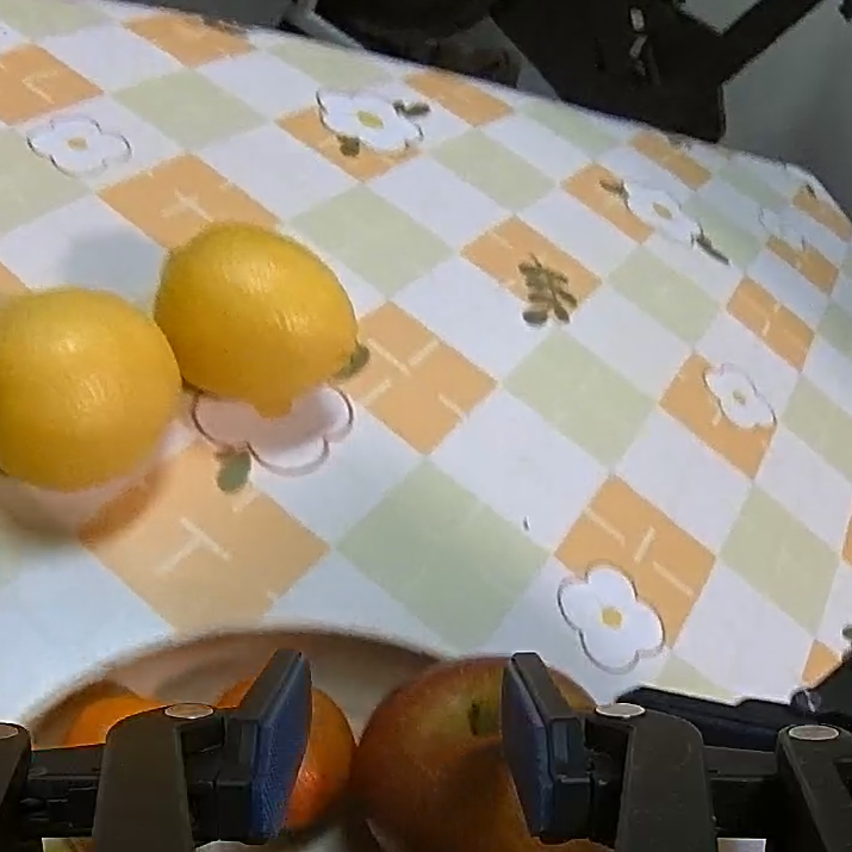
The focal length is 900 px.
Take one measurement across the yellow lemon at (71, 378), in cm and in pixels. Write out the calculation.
Actual size ≈ 5.4 cm
Endpoints: (50, 488), (89, 290)
Size in the image = √((89 − 50)² + (488 − 290)²) = 202 px
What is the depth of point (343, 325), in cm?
27.5
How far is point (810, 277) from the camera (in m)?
0.528
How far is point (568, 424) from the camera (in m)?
0.349
